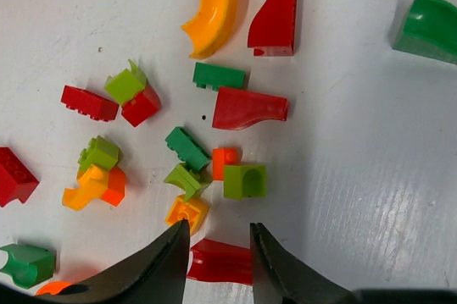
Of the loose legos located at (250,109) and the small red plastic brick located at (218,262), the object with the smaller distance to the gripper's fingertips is the small red plastic brick.
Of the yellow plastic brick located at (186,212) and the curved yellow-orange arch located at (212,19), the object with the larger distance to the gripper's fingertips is the curved yellow-orange arch.
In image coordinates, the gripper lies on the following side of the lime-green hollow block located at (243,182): left.
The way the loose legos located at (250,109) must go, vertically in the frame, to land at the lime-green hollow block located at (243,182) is down.
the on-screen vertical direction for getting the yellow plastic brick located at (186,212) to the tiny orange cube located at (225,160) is up
